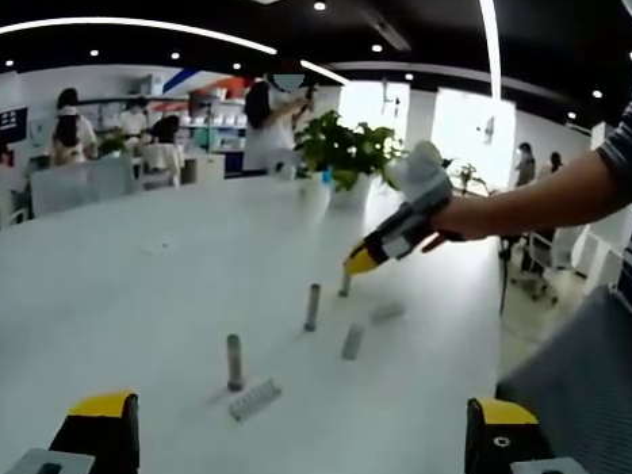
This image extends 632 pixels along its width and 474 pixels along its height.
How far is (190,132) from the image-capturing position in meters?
3.911

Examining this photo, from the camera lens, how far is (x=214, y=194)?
1.022 m

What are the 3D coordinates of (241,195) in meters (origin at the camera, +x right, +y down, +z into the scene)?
(-0.270, -0.154, 1.018)

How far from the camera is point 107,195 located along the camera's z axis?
89.6 centimetres

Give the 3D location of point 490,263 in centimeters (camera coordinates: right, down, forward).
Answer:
(44.5, 5.7, 63.2)

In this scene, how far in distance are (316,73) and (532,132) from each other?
14.710 ft

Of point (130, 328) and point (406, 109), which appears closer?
point (130, 328)

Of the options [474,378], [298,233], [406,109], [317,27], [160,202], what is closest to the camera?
[474,378]

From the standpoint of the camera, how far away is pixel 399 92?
4.812 m

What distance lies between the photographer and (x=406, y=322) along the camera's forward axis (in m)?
0.358

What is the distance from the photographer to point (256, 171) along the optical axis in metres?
1.691

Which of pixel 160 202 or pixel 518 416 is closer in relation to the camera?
pixel 518 416

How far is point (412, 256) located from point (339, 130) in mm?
544

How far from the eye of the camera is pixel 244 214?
78.2cm

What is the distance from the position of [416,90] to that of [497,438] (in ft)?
18.640

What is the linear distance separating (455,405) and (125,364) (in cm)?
33.4

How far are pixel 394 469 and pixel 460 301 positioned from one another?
1.092 ft

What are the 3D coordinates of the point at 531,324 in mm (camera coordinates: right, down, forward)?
(1872, 694, 1881)

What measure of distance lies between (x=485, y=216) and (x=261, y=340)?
0.994 ft

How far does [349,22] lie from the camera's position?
11.673 feet

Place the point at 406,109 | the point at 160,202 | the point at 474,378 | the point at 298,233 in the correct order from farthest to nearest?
the point at 406,109, the point at 160,202, the point at 298,233, the point at 474,378

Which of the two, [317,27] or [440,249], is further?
[317,27]

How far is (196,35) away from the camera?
393.2cm
